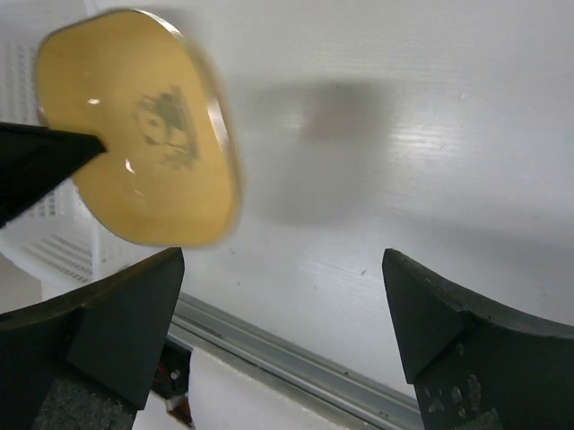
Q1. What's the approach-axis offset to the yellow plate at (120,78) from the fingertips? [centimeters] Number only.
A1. 13

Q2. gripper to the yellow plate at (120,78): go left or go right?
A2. left

